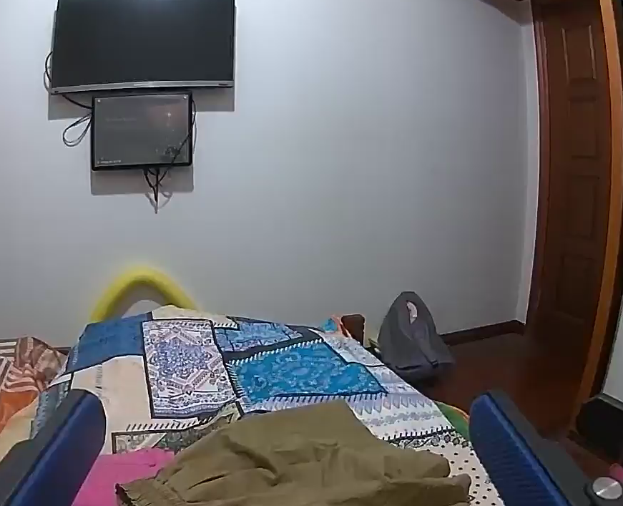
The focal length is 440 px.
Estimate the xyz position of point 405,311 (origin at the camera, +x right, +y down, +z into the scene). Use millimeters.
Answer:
(438, 270, 2011)

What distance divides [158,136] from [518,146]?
1.933 metres

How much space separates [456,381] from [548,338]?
0.766 m

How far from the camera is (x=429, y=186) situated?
2.118m

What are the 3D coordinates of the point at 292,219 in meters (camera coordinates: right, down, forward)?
(-0.082, -0.145, 1.893)

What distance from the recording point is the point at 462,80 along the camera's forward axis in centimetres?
209.2

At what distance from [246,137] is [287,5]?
2.074ft

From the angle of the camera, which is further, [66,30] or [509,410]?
[66,30]

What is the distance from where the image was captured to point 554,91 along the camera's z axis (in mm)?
2105

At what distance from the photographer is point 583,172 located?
198.2cm

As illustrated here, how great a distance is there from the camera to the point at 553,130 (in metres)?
2.164

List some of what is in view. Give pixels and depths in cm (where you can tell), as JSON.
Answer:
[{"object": "grey bag", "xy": [411, 338], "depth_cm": 189.9}, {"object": "pink garment", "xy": [121, 474]}, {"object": "patchwork bedspread", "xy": [286, 373], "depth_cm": 83.4}]

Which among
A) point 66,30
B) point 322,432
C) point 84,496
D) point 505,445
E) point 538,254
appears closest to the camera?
point 505,445

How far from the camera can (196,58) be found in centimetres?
156.9

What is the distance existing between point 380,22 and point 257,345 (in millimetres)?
1654

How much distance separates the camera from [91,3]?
54.03 inches

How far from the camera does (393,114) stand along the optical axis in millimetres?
1981
